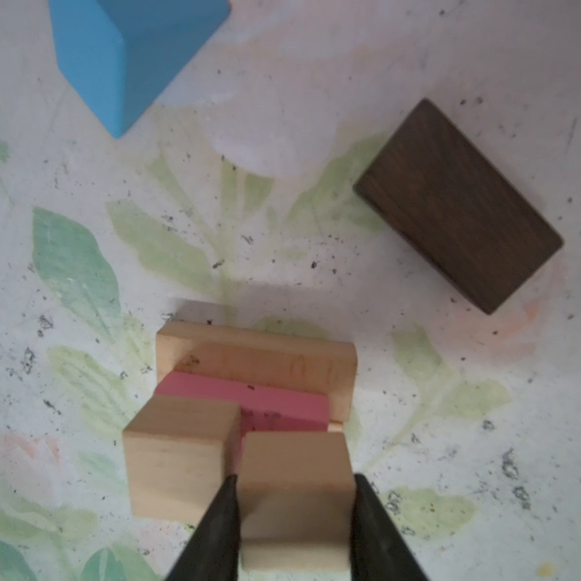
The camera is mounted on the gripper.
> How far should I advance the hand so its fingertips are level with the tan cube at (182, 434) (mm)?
The tan cube at (182, 434) is 6 mm ahead.
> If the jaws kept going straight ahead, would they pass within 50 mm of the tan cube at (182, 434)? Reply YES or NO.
YES
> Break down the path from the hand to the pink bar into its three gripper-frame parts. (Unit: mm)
I'd say 5 mm left, 9 mm up and 22 mm forward.
